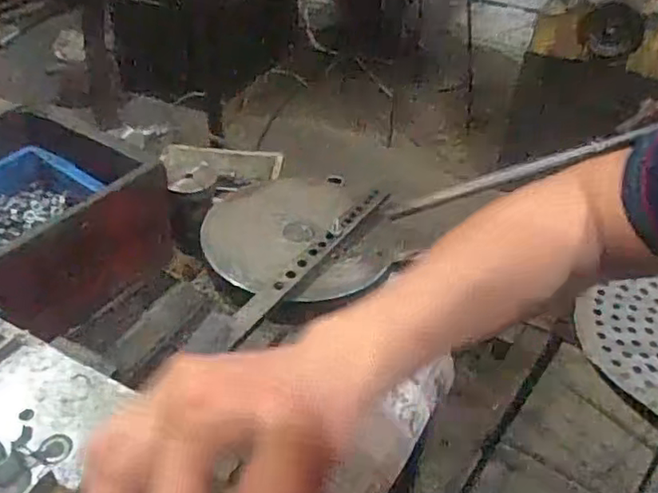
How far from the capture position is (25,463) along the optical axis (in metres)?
0.336

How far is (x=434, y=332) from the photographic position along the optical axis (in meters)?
0.310

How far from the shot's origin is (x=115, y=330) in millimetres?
751

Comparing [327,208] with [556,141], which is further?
[556,141]

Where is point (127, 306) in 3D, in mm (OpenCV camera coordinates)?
(-241, 72, 760)

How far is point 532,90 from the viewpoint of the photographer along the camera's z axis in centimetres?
217.6

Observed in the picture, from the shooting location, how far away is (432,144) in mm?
2538

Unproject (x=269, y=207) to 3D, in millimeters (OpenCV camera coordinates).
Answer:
(-63, -41, 674)

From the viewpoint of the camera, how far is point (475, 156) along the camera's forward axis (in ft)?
8.072

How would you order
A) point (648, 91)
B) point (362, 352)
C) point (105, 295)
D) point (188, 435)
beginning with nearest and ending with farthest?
point (188, 435) → point (362, 352) → point (105, 295) → point (648, 91)

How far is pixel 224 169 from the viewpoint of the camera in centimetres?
94.1

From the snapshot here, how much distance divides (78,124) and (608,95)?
1.951 m

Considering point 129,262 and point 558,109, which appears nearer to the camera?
point 129,262

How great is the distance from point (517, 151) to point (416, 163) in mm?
401

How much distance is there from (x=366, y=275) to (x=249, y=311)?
12.4cm

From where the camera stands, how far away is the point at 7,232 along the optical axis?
73.3 centimetres

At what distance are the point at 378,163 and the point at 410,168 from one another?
13.5 cm

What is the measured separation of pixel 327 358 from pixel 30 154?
619mm

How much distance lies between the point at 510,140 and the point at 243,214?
195.6cm

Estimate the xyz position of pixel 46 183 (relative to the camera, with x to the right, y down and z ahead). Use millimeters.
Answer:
(-355, -80, 797)

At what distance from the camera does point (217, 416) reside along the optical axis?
9.31 inches

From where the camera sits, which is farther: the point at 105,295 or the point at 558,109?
the point at 558,109

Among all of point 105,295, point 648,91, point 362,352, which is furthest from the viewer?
point 648,91
